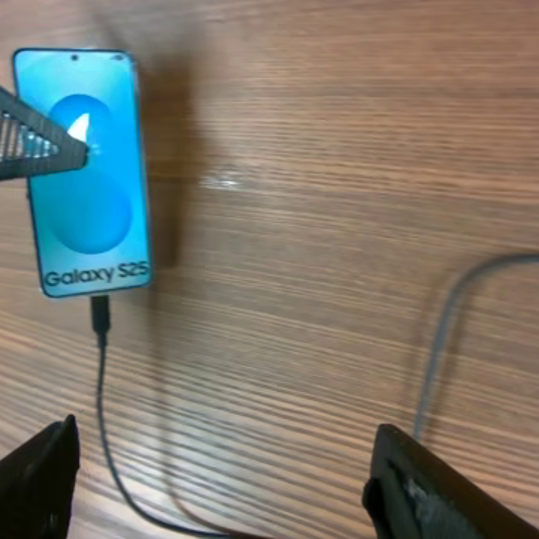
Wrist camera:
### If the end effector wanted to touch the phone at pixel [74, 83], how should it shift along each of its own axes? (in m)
0.088 m left; 0.052 m up; 0.226 m forward

